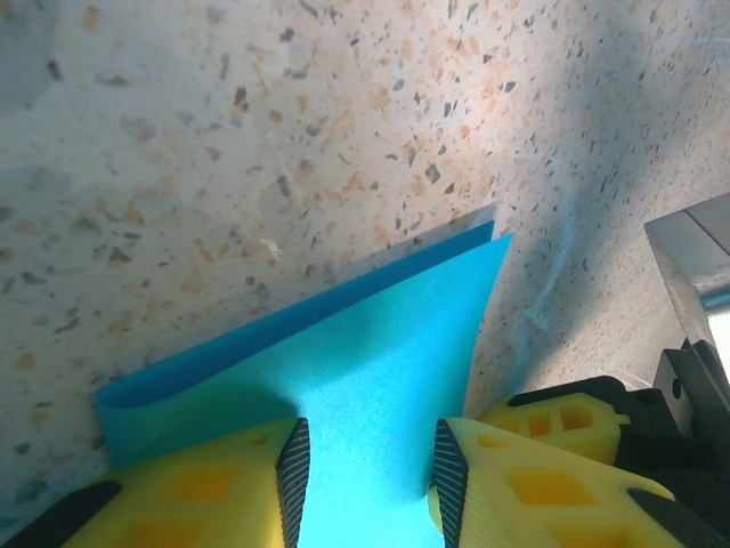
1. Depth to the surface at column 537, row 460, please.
Its depth is about 0.069 m.
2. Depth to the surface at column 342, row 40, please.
Its depth is about 0.066 m.
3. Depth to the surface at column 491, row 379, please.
Its depth is about 0.155 m.
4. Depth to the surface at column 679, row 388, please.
Its depth is about 0.144 m.
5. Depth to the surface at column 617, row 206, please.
Its depth is about 0.176 m.
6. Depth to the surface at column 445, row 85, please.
Its depth is about 0.084 m.
